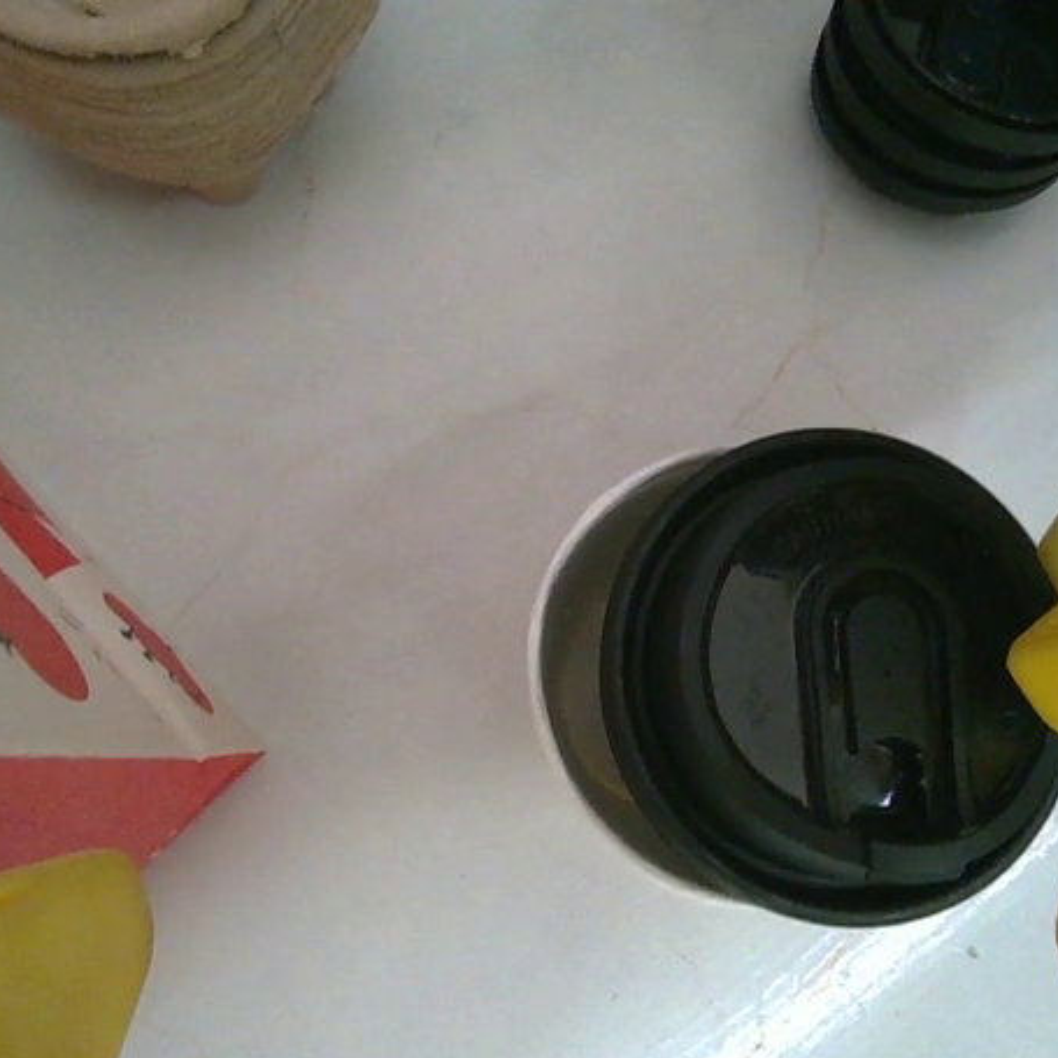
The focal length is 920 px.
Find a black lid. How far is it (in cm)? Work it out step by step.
Location: (826, 733)
Edge pixels: (808, 431), (854, 921)
Size in the image = √((854 − 808)² + (921 − 431)²) = 492 px
True size ≈ 8.2 cm
Depth = focal length × true size ÷ size in the image = 920 × 8.2 ÷ 492 = 15.3 cm
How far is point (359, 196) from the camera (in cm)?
28.0
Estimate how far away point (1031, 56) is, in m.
0.280
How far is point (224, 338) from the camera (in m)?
0.266
